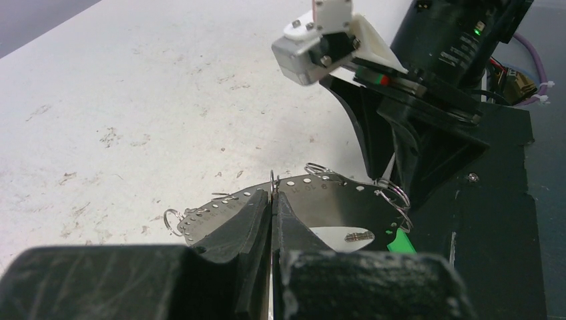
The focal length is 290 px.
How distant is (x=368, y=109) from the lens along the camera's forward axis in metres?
0.241

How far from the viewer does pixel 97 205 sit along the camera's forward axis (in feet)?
1.036

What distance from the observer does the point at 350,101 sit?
235 mm

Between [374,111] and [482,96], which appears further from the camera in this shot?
[482,96]

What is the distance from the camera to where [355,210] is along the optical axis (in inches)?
6.22

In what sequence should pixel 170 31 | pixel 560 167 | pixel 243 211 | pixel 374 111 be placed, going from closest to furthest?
pixel 243 211 < pixel 374 111 < pixel 560 167 < pixel 170 31

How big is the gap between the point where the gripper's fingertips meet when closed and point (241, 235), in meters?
0.063

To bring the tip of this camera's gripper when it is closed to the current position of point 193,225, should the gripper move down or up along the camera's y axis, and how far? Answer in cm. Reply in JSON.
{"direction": "down", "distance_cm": 2.4}

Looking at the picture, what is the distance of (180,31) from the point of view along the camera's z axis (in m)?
0.547

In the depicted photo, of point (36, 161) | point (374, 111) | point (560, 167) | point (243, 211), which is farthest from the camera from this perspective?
point (36, 161)

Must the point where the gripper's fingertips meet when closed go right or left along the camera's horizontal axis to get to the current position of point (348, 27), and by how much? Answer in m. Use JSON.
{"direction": "right", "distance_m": 0.041}

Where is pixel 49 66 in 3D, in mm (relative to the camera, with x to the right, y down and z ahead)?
(-407, -171, 500)

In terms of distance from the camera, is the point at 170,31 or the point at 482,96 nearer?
the point at 482,96

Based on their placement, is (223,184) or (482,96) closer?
(223,184)

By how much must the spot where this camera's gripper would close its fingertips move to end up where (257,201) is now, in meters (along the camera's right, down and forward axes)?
(-0.005, -0.001, -0.026)

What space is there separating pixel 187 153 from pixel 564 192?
0.407 m

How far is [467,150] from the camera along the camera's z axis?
0.724ft

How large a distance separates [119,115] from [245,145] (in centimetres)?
19.9

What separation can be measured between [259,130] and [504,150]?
0.285m

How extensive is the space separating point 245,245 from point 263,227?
0.084 ft

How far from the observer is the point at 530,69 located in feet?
1.348

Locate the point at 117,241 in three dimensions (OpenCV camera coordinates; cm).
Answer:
(-16.4, 7.8, 28.7)

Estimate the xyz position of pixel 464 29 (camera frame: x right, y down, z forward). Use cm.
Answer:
(11.8, -8.7, 18.4)

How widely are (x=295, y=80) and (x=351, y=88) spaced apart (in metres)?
0.070

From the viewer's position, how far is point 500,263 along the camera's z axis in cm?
24.9

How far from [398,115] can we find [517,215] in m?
0.200

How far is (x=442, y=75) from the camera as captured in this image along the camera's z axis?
0.632ft
